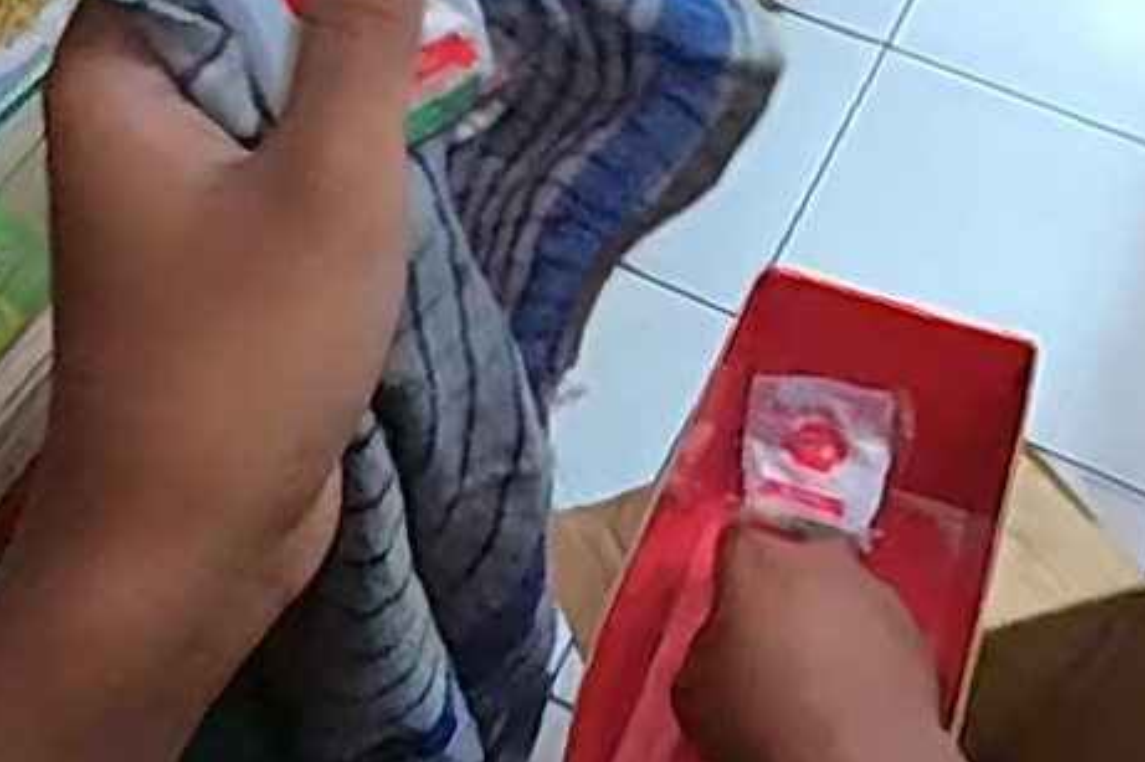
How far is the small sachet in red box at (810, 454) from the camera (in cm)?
61.5
